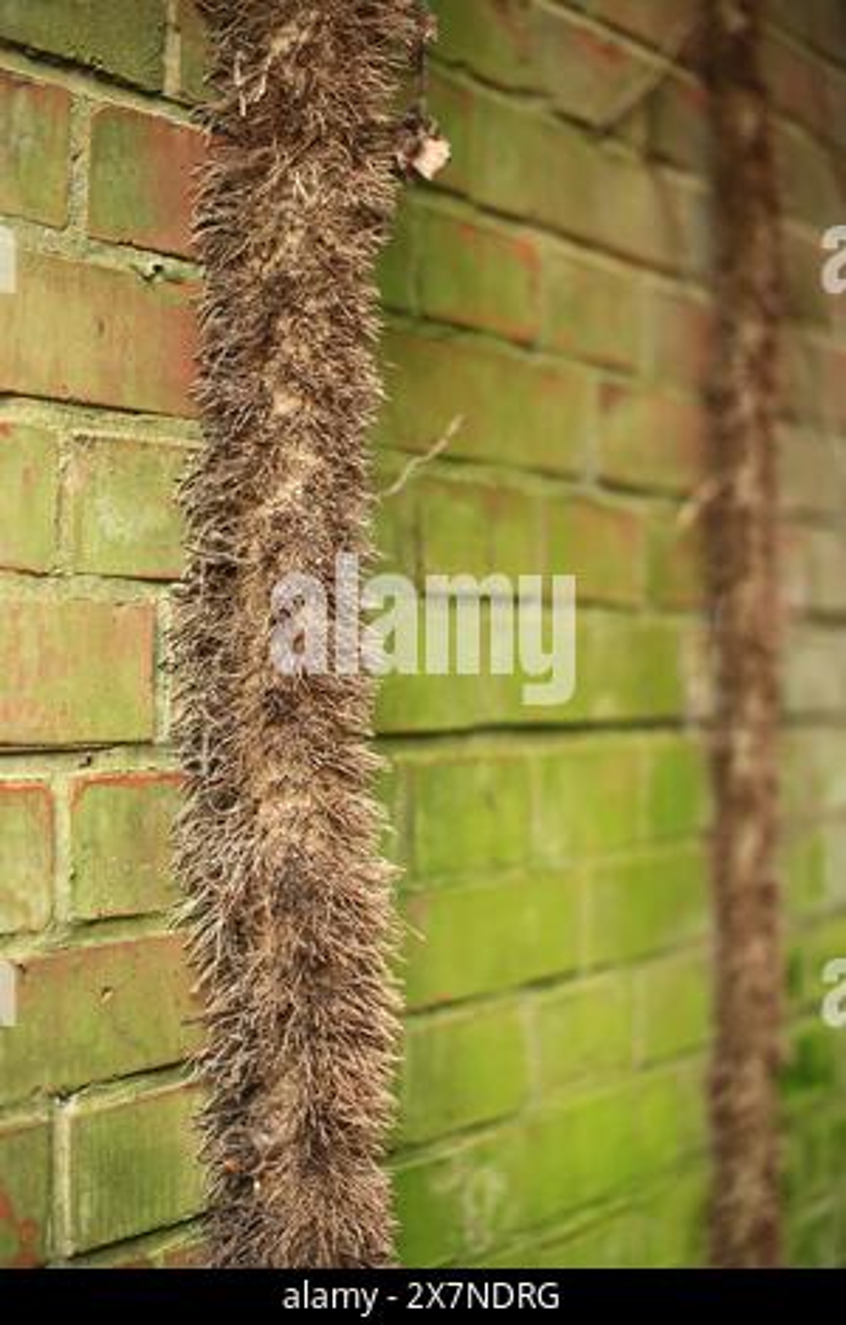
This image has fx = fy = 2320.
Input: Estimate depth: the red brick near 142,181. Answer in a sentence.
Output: The picture puts the red brick near 142,181 at a depth of 1.08m.
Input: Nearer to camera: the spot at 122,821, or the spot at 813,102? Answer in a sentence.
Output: Of the spot at 122,821 and the spot at 813,102, the shallower in depth is the spot at 122,821.
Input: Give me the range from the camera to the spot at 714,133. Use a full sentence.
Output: The camera's distance to the spot at 714,133 comes out to 1.49m.
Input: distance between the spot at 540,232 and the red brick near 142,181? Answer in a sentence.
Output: The 3D distance between the spot at 540,232 and the red brick near 142,181 comes to 0.32m.
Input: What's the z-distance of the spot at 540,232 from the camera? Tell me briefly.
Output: From the lens, the spot at 540,232 is about 1.33m away.
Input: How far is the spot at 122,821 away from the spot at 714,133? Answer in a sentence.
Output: The 3D distance between the spot at 122,821 and the spot at 714,133 comes to 0.68m.
